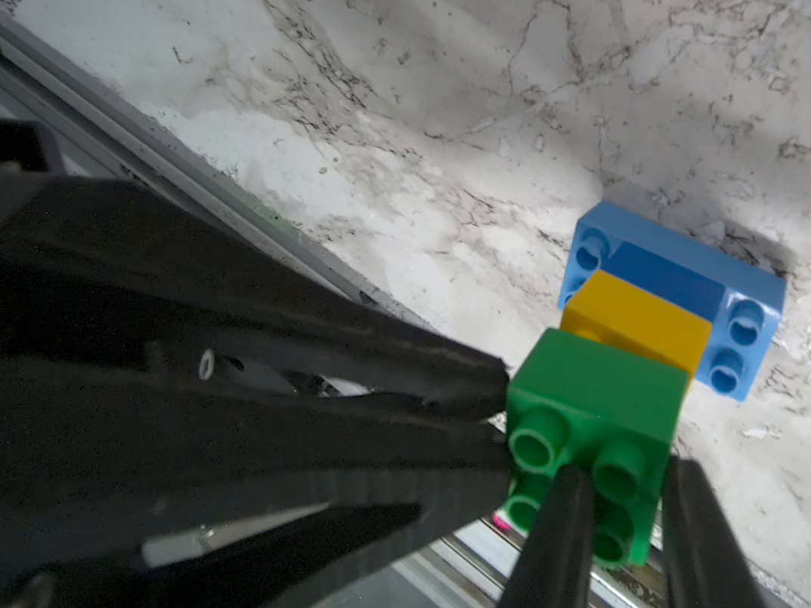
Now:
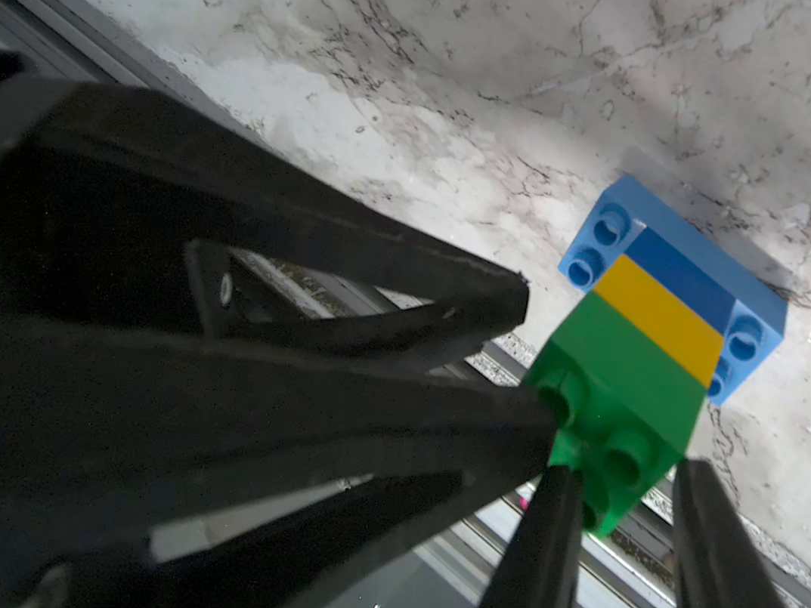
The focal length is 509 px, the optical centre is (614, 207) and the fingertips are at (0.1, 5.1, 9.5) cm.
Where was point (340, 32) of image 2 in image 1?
[299, 82]
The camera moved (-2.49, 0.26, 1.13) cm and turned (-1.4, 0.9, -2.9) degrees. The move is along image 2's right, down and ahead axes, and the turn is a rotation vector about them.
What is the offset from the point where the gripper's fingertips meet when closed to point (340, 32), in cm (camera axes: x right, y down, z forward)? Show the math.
Same point in image 1: (299, 82)
Lens distortion: small
Without the rotation = (299, 82) rotated by (1.4, -0.9, 2.9) degrees = (293, 51)
Parallax in x = 293 - 340 = -47 px
Pixels from centre = 293 - 614 = -321 px
Depth = (focal length · move right - pixels from centre · move ahead) / parallax = (509 · (-2.49) - (-321) · 1.13) / (-47) = (-1267.41 - (-362.73)) / (-47) = -904.68 / (-47) = 19.2 cm
Right of the camera ≈ -10.3 cm
Down from the camera ≈ -6.2 cm
From the fingertips = (right, down, depth) - fingertips = (-10.3, -6.2, 19.2) - (0.1, 5.1, 9.5) = (-10.4, -11.3, 9.7) cm
Between the fingers? no
